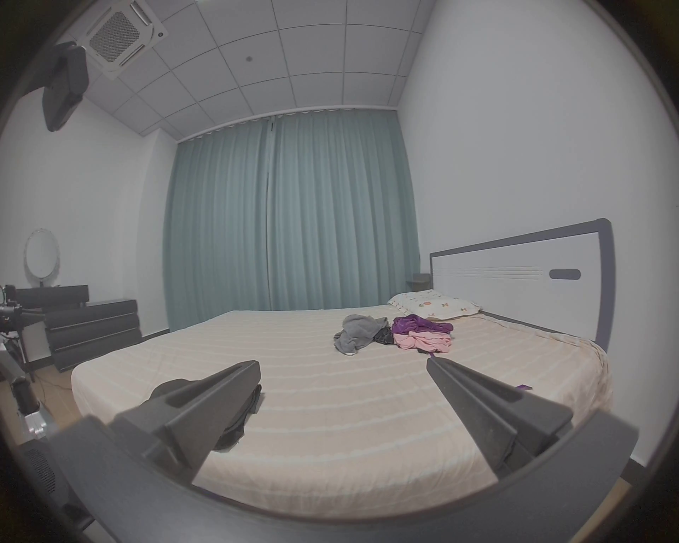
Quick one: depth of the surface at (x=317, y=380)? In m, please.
Depth: 0.5 m.

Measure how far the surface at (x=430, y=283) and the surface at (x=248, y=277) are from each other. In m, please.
I'd say 1.9 m.

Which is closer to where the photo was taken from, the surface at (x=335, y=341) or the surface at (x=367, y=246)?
The surface at (x=335, y=341) is closest.

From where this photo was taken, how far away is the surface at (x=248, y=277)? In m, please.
Depth: 1.9 m.

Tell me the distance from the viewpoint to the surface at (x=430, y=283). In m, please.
It's about 1.7 m away.

